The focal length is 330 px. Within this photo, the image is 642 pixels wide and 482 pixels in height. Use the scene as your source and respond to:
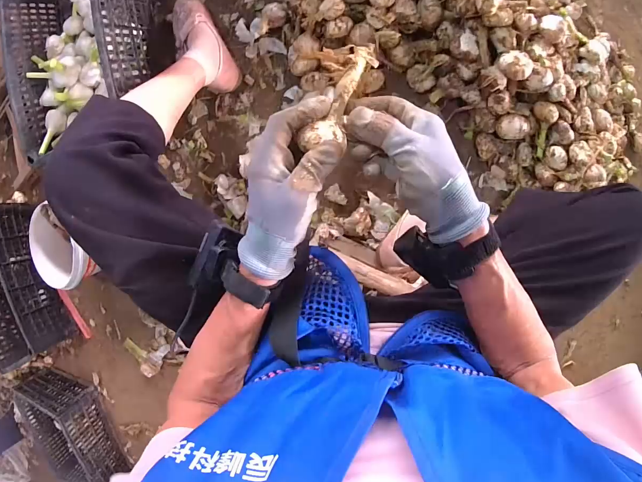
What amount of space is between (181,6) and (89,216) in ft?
1.623

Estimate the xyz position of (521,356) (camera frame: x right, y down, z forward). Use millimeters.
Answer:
(197, 121, 271)

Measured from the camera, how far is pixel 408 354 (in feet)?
0.982

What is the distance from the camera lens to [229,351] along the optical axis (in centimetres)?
30.0

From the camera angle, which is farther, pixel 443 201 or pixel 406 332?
pixel 406 332

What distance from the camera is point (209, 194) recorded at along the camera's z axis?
2.243ft

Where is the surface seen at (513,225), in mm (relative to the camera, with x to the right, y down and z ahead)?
(256, -16, 387)

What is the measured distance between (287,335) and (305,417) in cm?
11.2

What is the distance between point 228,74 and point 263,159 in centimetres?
40.4

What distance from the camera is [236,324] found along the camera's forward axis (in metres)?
0.296

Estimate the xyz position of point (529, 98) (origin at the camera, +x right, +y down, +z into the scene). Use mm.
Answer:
(396, -264, 491)

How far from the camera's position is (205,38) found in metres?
0.504

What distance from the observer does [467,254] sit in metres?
0.263

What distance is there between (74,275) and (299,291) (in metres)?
0.568

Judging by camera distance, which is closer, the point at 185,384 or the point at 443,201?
the point at 443,201

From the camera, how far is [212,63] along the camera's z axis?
519mm

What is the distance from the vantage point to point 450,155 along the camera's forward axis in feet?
0.808

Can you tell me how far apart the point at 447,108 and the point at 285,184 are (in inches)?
19.43

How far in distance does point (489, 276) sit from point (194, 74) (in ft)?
1.708

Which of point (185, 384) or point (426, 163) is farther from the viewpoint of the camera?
point (185, 384)

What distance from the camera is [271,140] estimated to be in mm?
258
